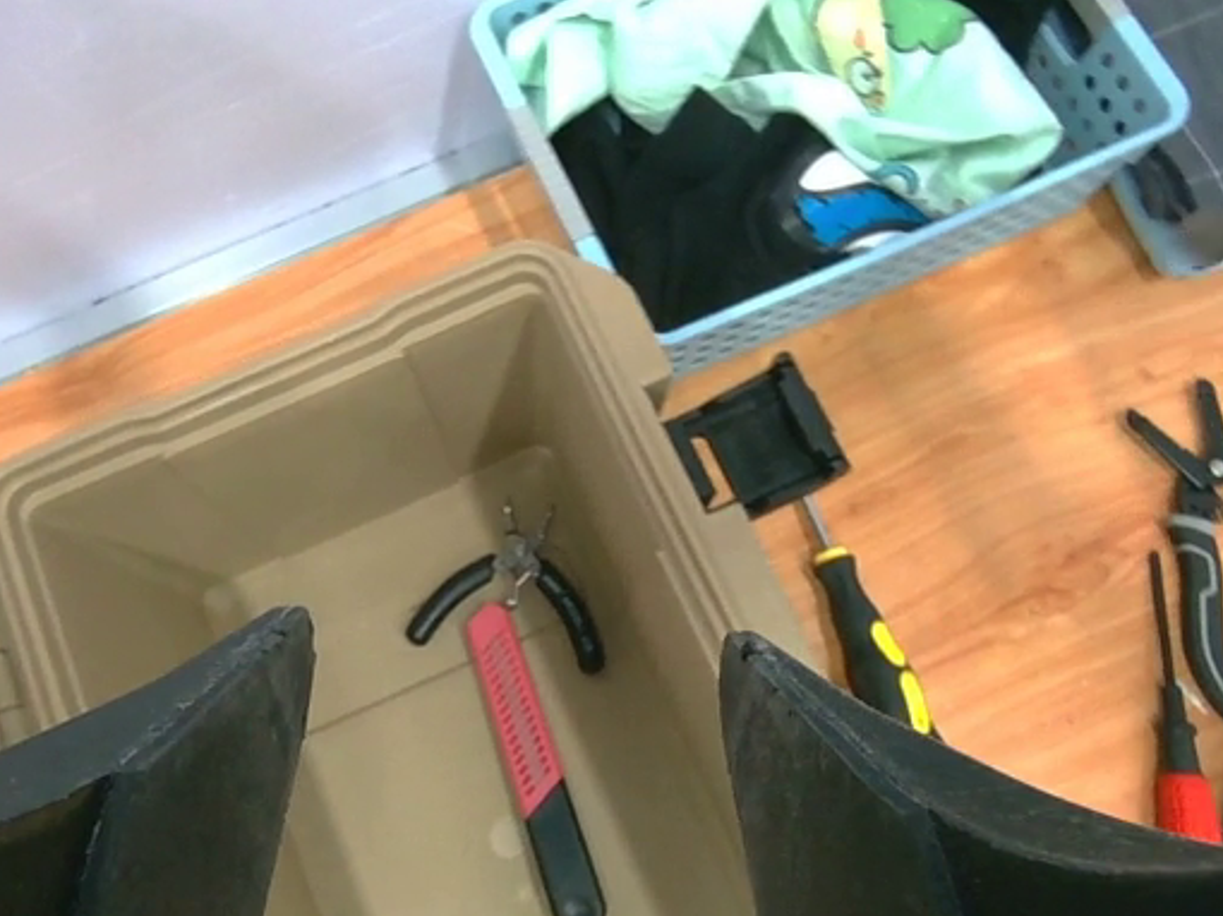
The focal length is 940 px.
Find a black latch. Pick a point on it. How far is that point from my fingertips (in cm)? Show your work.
Where the fingertips would meet: pixel (511, 640), depth ≈ 14.9 cm
Black latch: pixel (770, 437), depth ≈ 35.4 cm
Forward = object depth - fingertip depth = 35.4 - 14.9 = 20.5 cm
Right of the fingertips ≈ 9.7 cm
Down from the fingertips ≈ -5.1 cm
Straight-line distance = √(forward² + right² + down²) = √(20.5² + 9.7² + (-5.1)²) = 23.2 cm
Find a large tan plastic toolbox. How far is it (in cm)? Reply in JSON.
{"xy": [339, 473], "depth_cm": 41.3}
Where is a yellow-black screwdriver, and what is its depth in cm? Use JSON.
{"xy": [881, 677], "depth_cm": 43.6}
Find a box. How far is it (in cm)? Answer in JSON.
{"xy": [1116, 97], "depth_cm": 46.1}
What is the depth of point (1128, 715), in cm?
45.0
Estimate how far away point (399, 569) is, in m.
0.48
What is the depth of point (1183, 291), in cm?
50.2
